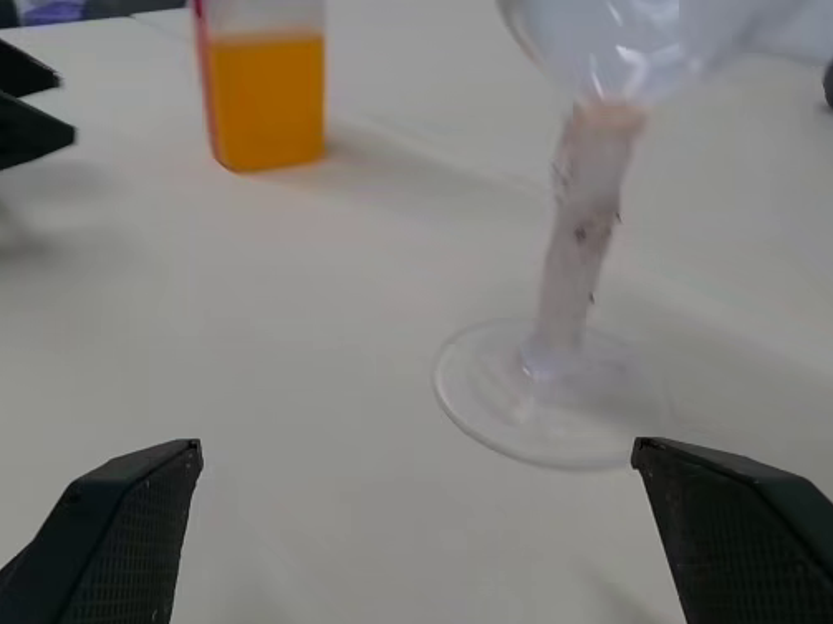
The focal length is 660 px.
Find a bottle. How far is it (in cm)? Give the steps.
Location: (259, 48)
Opposite edges: (204, 86), (323, 86)
Size in pixels = 323 - 204 = 119 px
Real size ≈ 5.6 cm
Depth = focal length · real size / size in pixels = 660 · 5.6 / 119 = 31.1 cm
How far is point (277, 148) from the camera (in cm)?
31.8
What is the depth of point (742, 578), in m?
0.07
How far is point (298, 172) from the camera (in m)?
0.32
